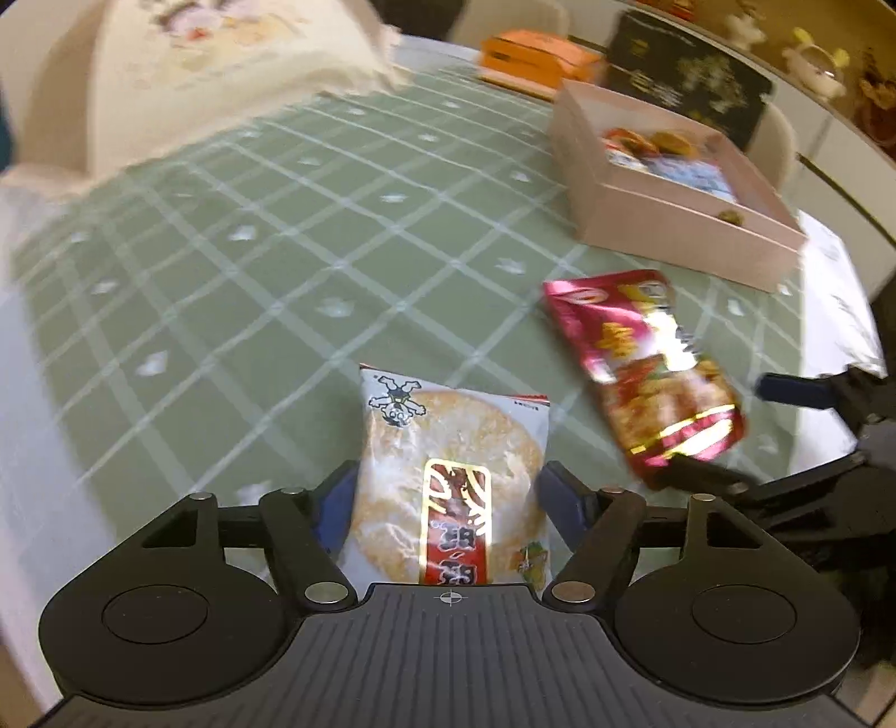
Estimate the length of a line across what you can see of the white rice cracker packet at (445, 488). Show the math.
Real span ≈ 6.0 cm
Opposite edges: (358, 479), (536, 499)
Apparent span = √((536 − 358)² + (499 − 479)²) = 179 px
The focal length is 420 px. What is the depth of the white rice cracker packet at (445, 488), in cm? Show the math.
Distance from the camera = focal length × real span ÷ apparent span = 420 × 6.0 ÷ 179 = 14.1 cm
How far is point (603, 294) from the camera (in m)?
0.222
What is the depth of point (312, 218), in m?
0.256
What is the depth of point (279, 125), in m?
0.340
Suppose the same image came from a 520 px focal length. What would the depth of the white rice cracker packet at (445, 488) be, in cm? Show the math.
Distance from the camera = focal length × real span ÷ apparent span = 520 × 6.0 ÷ 179 = 17.4 cm
